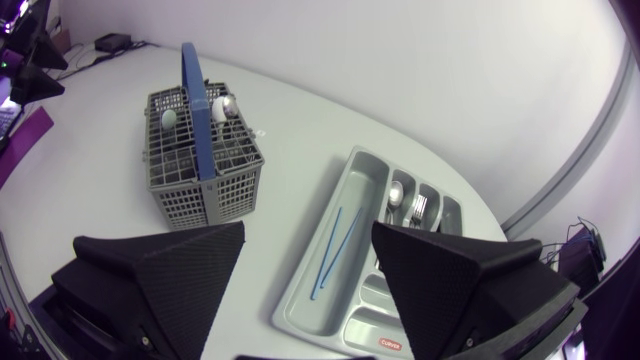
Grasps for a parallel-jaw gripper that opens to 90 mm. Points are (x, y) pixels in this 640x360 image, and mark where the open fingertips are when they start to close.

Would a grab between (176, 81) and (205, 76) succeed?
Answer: Yes

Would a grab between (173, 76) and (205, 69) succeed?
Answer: Yes

